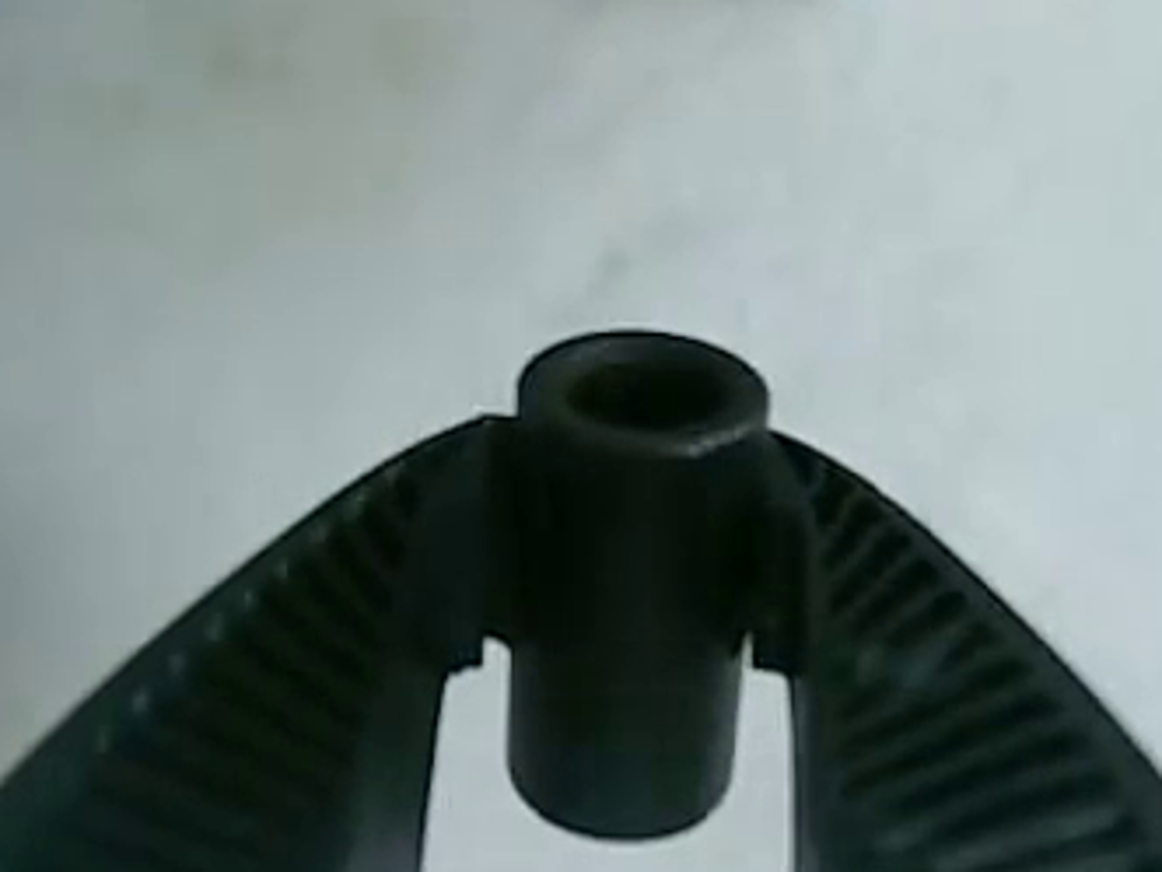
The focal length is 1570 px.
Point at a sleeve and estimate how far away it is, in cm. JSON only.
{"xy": [642, 642], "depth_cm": 12.9}
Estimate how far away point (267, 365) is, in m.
0.218
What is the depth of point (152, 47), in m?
0.222
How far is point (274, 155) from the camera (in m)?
0.222
